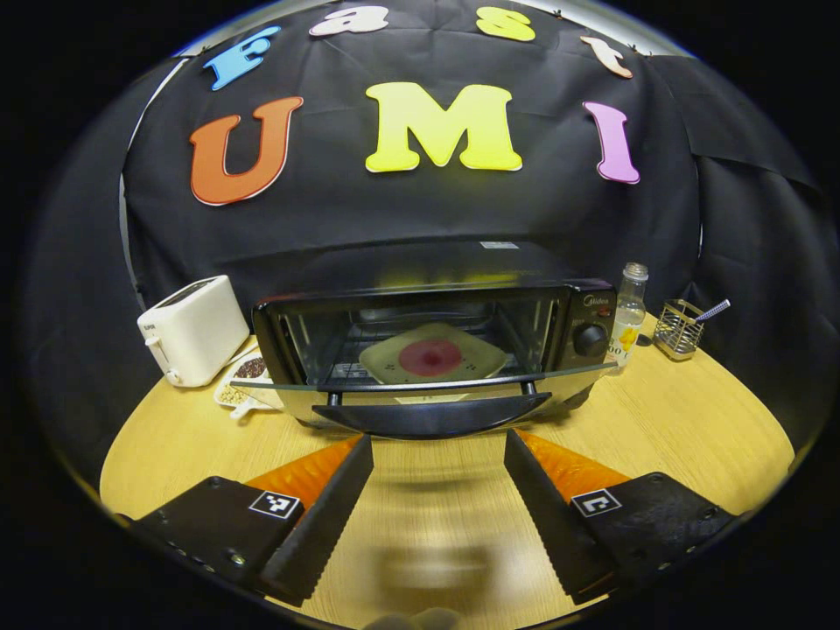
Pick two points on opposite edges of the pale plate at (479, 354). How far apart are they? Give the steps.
Actual size ≈ 17.2 cm
Opposite edges: (358, 357), (500, 348)
Apparent size = √((500 − 358)² + (357 − 348)²) = 142 px
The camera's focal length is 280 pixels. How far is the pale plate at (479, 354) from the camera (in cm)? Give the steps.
Depth = focal length × actual size / apparent size = 280 × 17.2 / 142 = 33.9 cm
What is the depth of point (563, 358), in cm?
23.9
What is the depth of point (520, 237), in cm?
55.7
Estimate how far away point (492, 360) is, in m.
0.32
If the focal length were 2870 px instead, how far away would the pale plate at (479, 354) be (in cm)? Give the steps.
Depth = focal length × actual size / apparent size = 2870 × 17.2 / 142 = 347.6 cm
